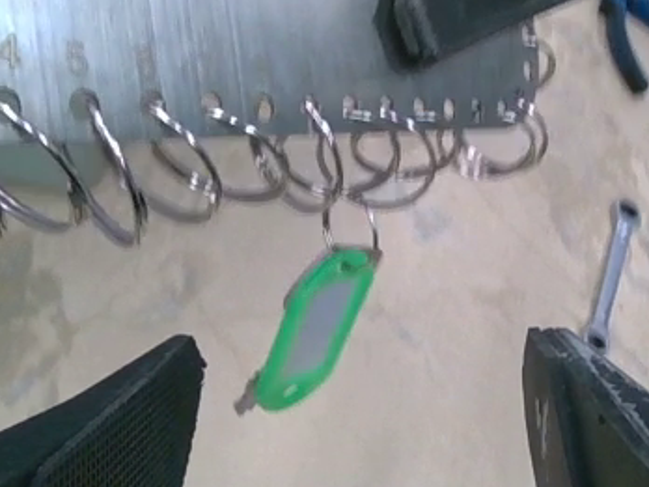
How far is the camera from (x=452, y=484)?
0.415 metres

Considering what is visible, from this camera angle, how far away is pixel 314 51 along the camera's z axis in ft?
0.458

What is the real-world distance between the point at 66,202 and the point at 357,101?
327 mm

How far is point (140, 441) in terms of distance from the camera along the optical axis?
11.1 centimetres

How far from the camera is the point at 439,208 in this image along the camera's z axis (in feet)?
1.682

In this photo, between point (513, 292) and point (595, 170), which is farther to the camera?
point (595, 170)

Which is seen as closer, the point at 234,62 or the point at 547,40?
the point at 234,62

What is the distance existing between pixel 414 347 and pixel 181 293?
0.427ft

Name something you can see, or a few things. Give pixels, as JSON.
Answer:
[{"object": "green-headed key", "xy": [308, 334]}]

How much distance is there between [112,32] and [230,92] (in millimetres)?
21

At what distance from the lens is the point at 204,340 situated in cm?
42.1

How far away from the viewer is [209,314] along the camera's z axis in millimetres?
429

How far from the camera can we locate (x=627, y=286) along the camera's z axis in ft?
1.719

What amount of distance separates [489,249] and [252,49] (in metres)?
0.396

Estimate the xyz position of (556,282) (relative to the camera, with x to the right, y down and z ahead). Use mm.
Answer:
(150, 25, 507)

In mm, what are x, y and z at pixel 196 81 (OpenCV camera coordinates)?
(-19, -25, 123)

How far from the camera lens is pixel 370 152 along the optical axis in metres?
0.522

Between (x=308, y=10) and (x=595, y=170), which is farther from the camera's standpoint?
(x=595, y=170)
